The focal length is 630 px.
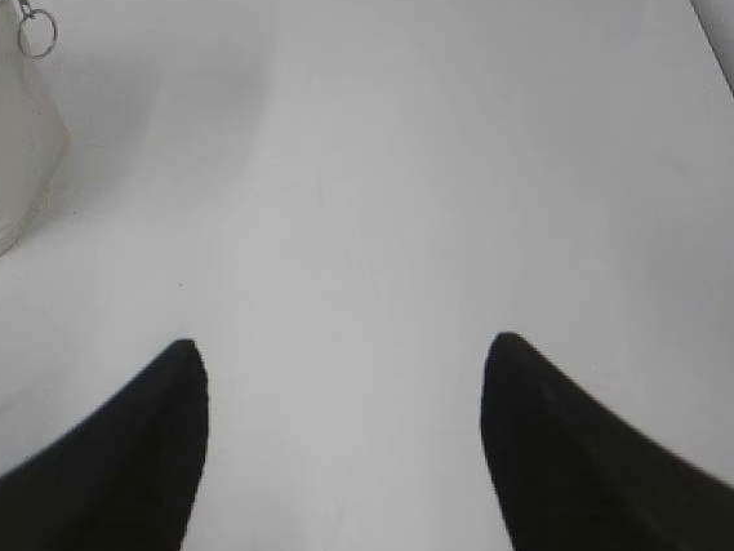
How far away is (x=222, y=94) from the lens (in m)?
0.487

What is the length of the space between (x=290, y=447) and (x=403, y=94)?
0.288 m

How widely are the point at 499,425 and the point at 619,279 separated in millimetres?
323

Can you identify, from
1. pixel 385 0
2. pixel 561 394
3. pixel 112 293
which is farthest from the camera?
pixel 385 0

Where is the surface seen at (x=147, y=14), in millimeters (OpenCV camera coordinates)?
(-189, -225, 540)

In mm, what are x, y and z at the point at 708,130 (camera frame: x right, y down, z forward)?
(256, -109, 481)

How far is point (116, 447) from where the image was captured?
0.269 ft

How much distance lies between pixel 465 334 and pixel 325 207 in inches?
5.08

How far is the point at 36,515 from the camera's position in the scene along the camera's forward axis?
0.221 feet

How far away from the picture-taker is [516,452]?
10.4 centimetres

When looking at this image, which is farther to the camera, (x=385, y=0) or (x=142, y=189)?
(x=385, y=0)

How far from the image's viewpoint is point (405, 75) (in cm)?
50.7

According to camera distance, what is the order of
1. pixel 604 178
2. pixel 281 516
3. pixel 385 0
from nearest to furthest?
pixel 281 516
pixel 604 178
pixel 385 0

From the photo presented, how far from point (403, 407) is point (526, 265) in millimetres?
127

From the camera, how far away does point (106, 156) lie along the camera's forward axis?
44.7cm

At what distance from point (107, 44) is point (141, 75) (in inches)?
2.03

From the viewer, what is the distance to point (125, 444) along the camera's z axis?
83 millimetres

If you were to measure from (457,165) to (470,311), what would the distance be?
121mm

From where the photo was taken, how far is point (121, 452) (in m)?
0.081

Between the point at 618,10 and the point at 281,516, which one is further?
the point at 618,10

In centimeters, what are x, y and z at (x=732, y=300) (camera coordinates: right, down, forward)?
(22.4, 1.5, 39.8)

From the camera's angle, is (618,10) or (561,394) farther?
(618,10)

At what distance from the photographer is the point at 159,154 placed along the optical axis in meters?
0.450
